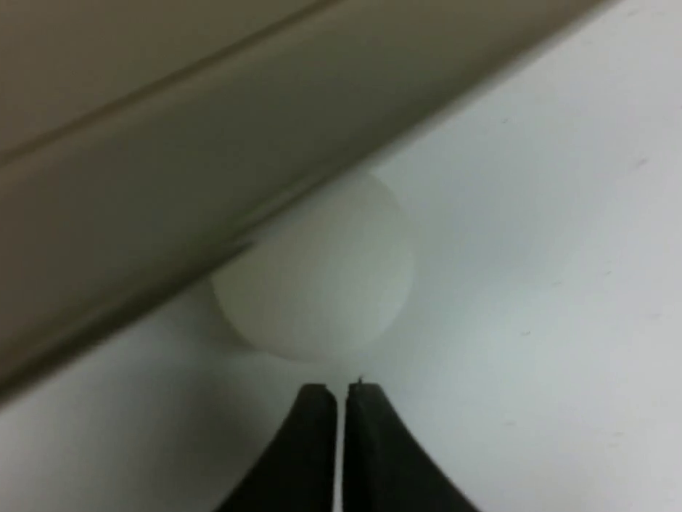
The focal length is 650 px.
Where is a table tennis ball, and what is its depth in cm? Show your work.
Pixel: (314, 289)
Opposite edges: (286, 224), (372, 341)
Apparent size = sqrt((372 - 286)**2 + (341 - 224)**2) = 145 px
Physical size ~ 3.5 cm
Distance = focal length * physical size / apparent size = 650 * 3.5 / 145 = 15.7 cm
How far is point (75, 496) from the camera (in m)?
0.128
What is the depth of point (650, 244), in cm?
19.3
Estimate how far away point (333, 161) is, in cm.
17.6
